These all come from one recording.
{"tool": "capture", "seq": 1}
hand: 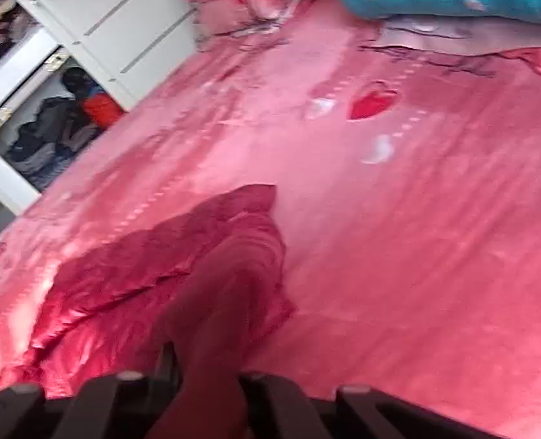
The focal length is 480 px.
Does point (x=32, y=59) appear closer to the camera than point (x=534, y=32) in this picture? no
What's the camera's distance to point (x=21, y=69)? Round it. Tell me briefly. The camera is 218 cm from point (x=21, y=69).
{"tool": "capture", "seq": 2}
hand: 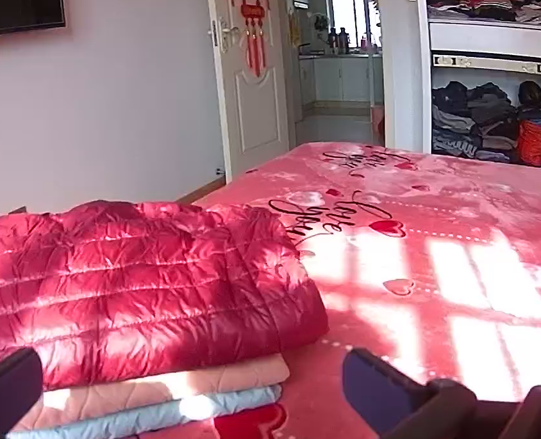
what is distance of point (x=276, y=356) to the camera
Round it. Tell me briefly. Maybe 53 cm.
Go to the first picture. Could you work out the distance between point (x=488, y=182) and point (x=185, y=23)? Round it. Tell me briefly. Roughly 233 cm.
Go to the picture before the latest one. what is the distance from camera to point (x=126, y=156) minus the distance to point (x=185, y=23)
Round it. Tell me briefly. -124 cm, approximately.
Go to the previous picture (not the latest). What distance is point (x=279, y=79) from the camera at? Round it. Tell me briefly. About 91 cm.
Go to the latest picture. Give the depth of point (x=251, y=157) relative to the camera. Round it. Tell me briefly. Estimated at 287 cm.
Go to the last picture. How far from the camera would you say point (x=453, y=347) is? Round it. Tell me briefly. The camera is 57 cm from point (x=453, y=347).
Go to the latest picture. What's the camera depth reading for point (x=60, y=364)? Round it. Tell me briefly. That's 42 cm.
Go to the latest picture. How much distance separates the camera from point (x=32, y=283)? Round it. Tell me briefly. Approximately 47 cm.
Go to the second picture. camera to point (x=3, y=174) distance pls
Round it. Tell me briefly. It's roughly 154 cm from the lens.
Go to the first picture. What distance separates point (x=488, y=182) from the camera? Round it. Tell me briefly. Its depth is about 44 cm.
